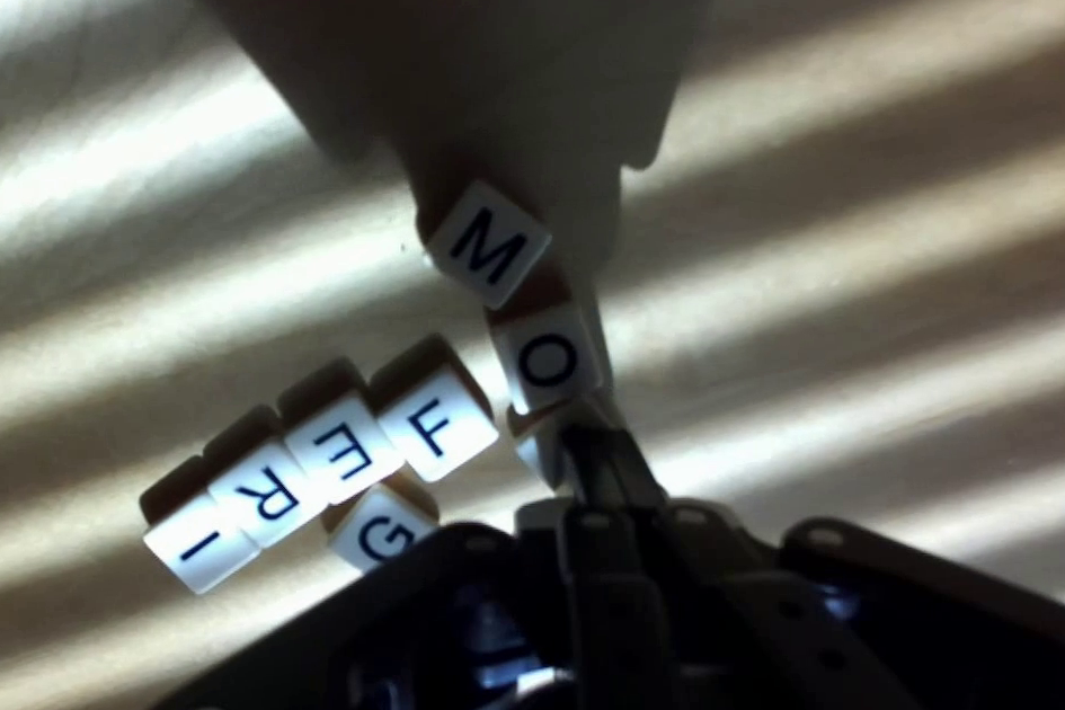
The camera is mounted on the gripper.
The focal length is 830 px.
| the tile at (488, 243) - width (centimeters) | 1.9 |
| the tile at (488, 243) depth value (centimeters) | 15.4 |
